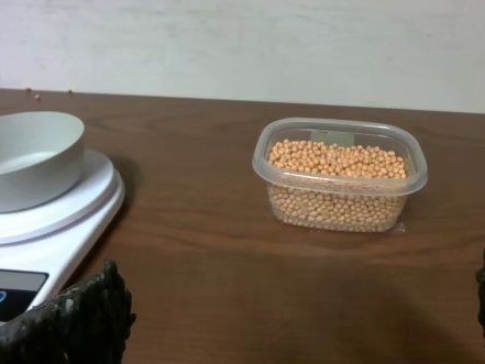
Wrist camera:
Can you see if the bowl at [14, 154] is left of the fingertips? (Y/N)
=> Y
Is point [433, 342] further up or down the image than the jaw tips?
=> Down
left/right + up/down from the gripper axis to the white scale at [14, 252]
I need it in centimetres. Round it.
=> Left by 22 centimetres / down by 11 centimetres
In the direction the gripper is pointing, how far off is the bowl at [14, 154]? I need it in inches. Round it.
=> Approx. 10 inches
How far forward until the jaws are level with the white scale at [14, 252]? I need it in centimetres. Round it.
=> Approx. 15 centimetres
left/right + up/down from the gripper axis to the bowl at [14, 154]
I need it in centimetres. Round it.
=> Left by 28 centimetres / down by 7 centimetres
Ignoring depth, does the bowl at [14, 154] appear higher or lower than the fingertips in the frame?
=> Higher
